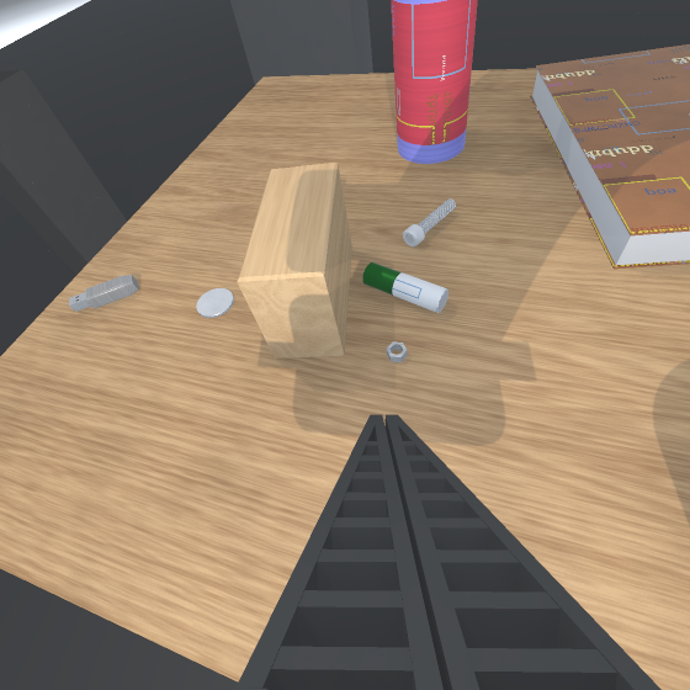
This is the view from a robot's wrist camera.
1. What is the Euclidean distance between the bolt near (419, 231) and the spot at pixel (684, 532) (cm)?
19.6 cm
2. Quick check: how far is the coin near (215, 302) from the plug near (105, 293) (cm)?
7.7 cm
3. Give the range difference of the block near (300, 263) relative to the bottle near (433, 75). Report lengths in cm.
-9.3 cm
